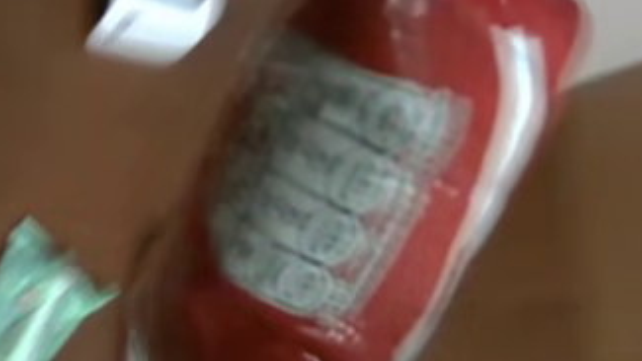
Of the pair pixel column 635, row 60 and pixel column 439, row 2, the one farther out is pixel column 635, row 60.
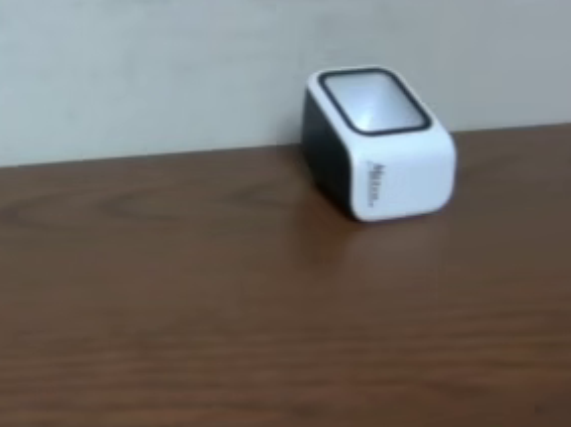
Of the pair pixel column 467, row 152 and pixel column 245, row 359, the one farther out is pixel column 467, row 152.
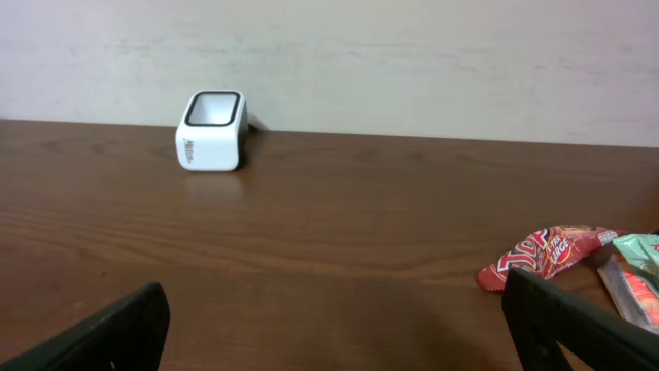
Of the pair pixel column 182, row 343 and pixel column 277, row 140, the one farther out is pixel column 277, row 140.
